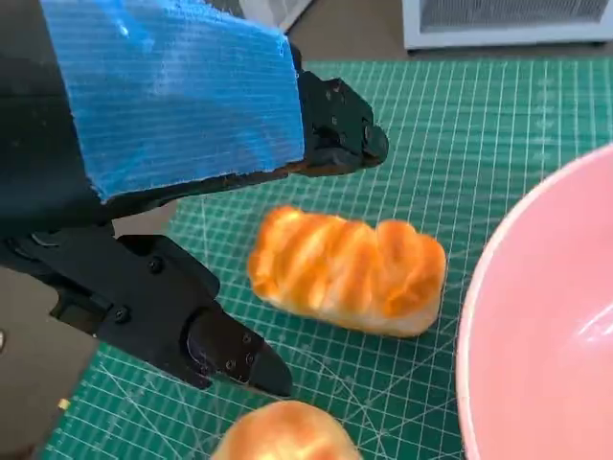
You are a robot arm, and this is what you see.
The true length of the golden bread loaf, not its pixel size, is 4.2 in.
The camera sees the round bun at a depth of 6.3 in.
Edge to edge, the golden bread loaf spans 2.3 in.
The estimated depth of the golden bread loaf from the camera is 7.6 in.
